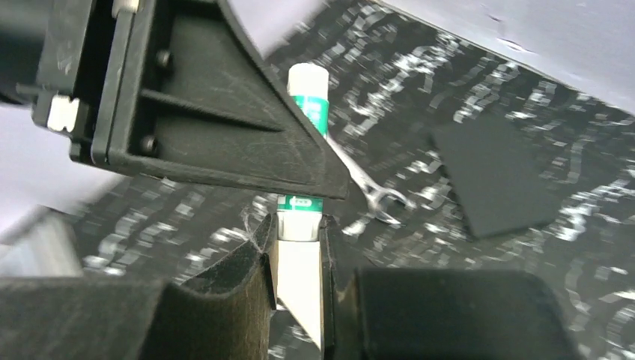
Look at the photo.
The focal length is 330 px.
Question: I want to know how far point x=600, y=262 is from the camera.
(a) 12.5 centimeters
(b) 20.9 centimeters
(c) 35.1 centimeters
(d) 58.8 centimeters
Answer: c

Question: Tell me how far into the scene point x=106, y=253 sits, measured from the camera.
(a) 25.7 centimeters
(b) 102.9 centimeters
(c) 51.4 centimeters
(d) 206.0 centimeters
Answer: c

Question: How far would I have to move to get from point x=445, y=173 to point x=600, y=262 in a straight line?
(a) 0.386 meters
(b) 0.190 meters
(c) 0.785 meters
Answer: b

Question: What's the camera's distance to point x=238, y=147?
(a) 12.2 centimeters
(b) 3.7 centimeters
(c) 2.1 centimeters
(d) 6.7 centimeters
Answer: a

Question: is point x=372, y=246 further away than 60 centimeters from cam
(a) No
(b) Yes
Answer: a

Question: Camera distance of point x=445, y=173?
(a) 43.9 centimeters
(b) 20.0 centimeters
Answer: a

